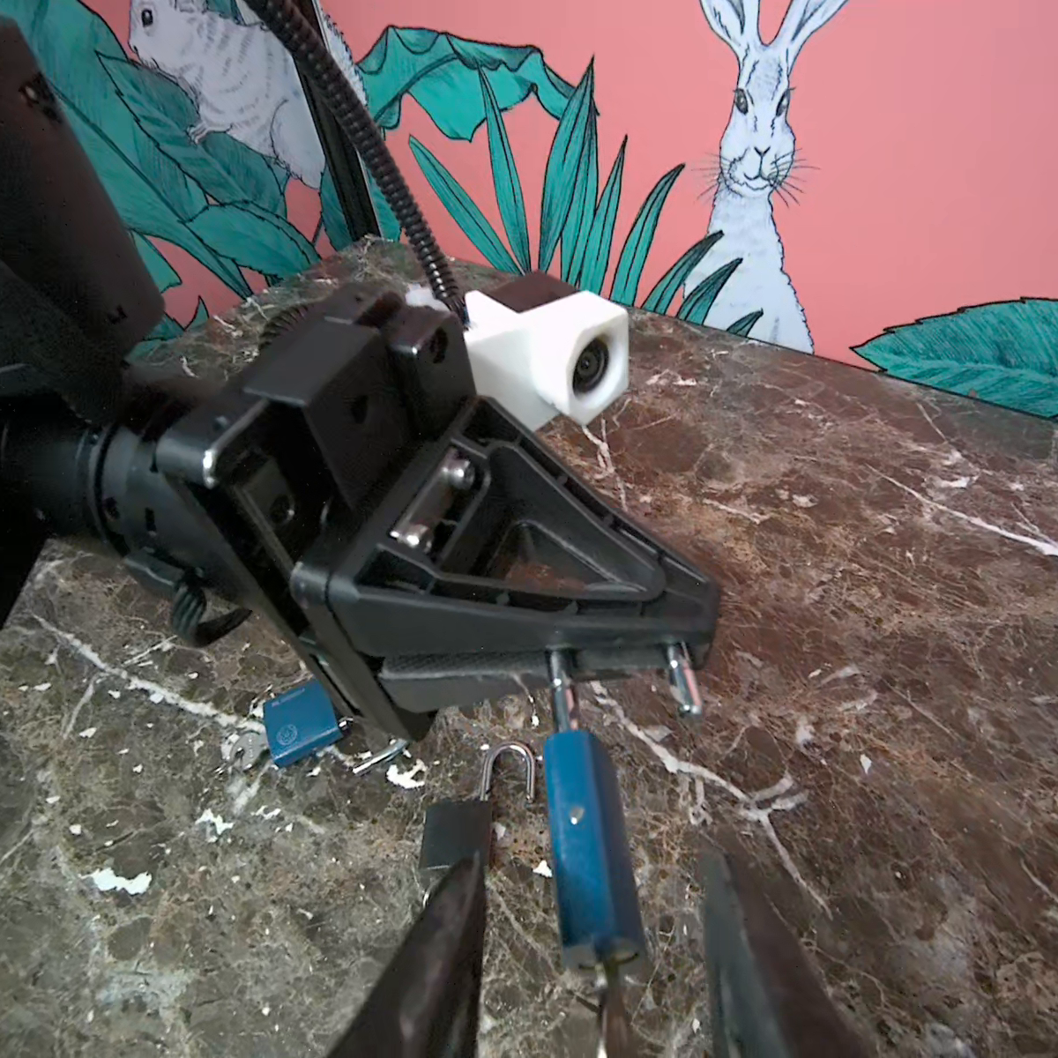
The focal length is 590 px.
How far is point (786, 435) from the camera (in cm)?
46.0
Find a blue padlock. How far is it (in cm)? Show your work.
Position in the image: (605, 938)
Endpoints: (553, 858), (628, 849)
Span in pixels = √((628 − 553)² + (858 − 849)²) = 76 px
Actual span ≈ 1.3 cm
Distance from the camera = focal length × actual span ÷ span in pixels = 590 × 1.3 ÷ 76 = 10.1 cm
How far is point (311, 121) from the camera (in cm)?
72.2
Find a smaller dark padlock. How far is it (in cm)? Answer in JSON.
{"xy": [458, 821], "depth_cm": 27.6}
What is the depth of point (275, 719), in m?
0.315
